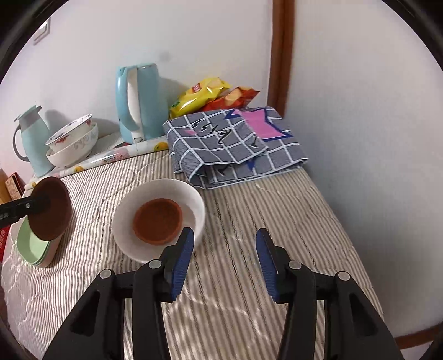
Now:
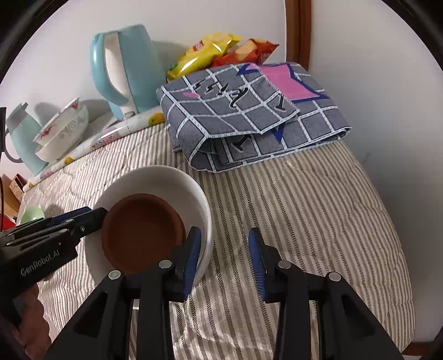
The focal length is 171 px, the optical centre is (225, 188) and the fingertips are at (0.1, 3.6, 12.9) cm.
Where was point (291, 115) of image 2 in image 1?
[261, 150]
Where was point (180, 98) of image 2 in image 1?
[183, 134]
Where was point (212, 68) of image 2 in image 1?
[206, 111]
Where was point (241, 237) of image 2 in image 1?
[221, 232]
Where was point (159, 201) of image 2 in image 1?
[174, 203]
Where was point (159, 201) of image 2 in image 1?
[174, 204]
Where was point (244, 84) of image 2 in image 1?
[229, 126]
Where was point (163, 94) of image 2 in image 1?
[170, 128]
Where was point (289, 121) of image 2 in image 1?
[259, 155]
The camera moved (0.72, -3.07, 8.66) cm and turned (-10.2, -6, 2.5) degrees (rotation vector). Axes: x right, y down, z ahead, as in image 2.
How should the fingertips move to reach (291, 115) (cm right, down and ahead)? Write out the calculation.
Same point in image 1: (261, 150)
Lens distortion: too large to triangulate
Estimated depth: about 20.9 cm
Right of the camera: about 9.2 cm
Down from the camera: about -10.2 cm
Offset = (right, down, depth) - fingertips = (9.2, -10.2, 20.9) - (0.1, 3.6, 12.9) = (9.1, -13.8, 8.0) cm
Between the fingers? no
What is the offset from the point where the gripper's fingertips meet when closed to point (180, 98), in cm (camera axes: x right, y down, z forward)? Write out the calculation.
Same point in image 1: (183, 134)
Lens distortion: too large to triangulate
Estimated depth: about 20.6 cm
Right of the camera: about -6.2 cm
Down from the camera: about -12.4 cm
Offset = (right, down, depth) - fingertips = (-6.2, -12.4, 20.6) - (0.1, 3.6, 12.9) = (-6.3, -16.0, 7.7) cm
Between the fingers? no
